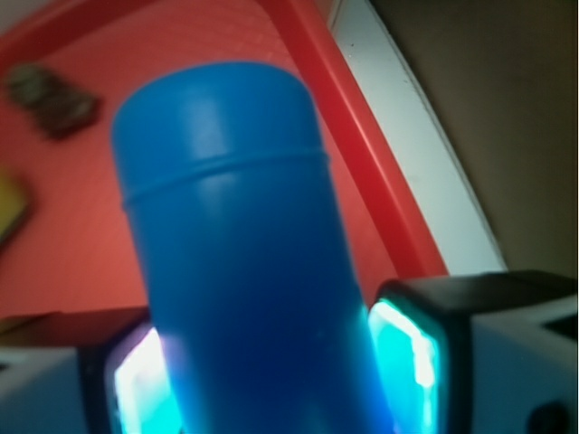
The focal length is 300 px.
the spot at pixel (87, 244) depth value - 17 cm.
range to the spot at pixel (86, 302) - 17 cm.
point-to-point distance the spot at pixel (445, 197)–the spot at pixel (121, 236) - 20 cm.
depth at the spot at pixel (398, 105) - 19 cm.
